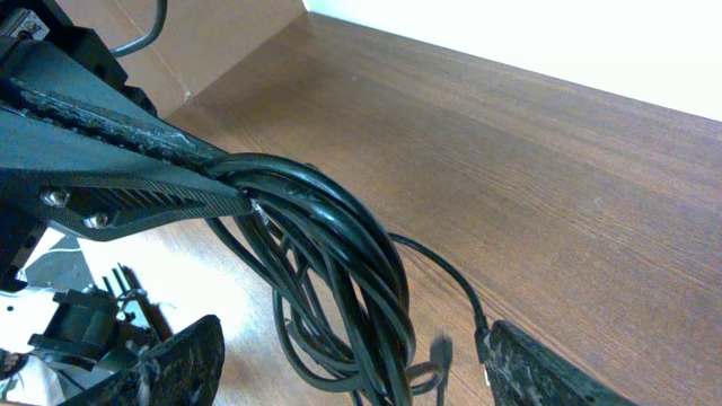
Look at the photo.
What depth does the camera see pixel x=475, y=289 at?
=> roughly 45.7cm
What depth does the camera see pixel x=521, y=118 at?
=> roughly 59.1cm
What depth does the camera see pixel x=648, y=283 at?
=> roughly 40.5cm
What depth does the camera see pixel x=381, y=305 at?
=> roughly 12.2cm
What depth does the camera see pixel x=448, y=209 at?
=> roughly 53.4cm
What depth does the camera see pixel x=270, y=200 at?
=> roughly 12.0cm
